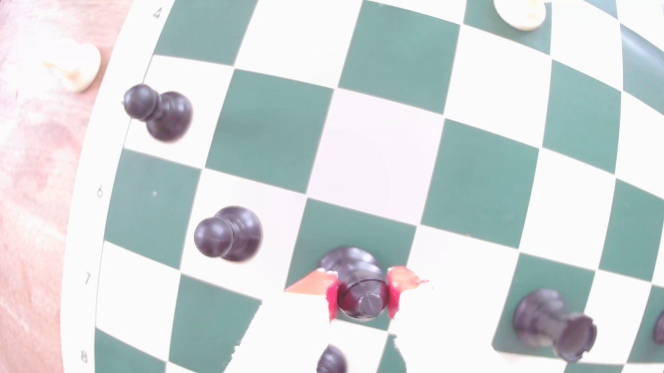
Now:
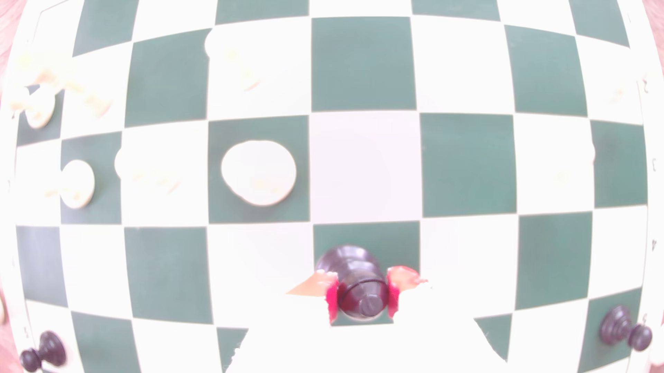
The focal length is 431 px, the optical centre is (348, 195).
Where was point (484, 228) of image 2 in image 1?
[655, 119]
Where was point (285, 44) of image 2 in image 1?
out of view
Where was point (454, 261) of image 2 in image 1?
[638, 133]
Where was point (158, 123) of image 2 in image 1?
out of view
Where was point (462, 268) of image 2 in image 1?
[642, 142]
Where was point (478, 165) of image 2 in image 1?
[651, 73]
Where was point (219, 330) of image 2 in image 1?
[446, 122]
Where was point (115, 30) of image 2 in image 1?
out of view
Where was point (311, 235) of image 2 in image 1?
[549, 65]
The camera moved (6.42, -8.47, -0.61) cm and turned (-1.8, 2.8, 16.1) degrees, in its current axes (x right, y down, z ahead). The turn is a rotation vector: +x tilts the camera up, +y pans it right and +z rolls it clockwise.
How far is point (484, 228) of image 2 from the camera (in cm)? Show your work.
Match in image 1: (655, 119)
Lens distortion: too large to triangulate
Depth ~ 14.5 cm
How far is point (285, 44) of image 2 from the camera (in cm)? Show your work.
Match in image 1: out of view, so can't triangulate
Depth ~ 14.3 cm
